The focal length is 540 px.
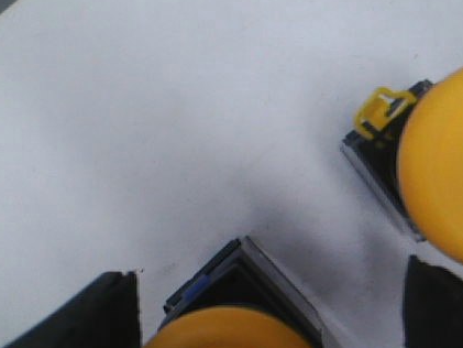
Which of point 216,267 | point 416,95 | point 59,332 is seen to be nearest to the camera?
point 59,332

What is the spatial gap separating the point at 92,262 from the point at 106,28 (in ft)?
0.24

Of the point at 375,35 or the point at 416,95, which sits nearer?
the point at 416,95

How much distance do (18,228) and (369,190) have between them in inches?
4.29

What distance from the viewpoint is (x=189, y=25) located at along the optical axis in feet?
0.55

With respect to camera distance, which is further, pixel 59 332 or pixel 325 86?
pixel 325 86

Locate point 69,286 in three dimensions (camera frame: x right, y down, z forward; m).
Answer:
(-0.050, 0.035, 0.173)

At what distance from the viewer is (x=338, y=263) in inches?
6.55

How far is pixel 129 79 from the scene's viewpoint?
0.557 ft

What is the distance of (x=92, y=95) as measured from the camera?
6.72 inches

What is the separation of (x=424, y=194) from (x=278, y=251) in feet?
0.26

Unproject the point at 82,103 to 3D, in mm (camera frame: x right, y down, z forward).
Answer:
(-46, -21, 171)

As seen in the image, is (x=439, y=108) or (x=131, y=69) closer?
(x=439, y=108)

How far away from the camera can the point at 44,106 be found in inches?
6.76

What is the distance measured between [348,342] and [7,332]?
0.11 metres

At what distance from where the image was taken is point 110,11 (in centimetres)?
17.0

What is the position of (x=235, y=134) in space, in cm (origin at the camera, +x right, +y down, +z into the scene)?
(0.1, -1.2, 16.8)

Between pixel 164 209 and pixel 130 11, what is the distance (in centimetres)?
6.2

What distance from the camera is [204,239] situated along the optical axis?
0.555 ft

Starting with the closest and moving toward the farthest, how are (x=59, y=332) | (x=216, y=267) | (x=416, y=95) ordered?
(x=59, y=332), (x=416, y=95), (x=216, y=267)

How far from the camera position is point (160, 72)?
16.9cm

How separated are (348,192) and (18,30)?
0.370 feet

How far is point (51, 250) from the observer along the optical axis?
0.17m
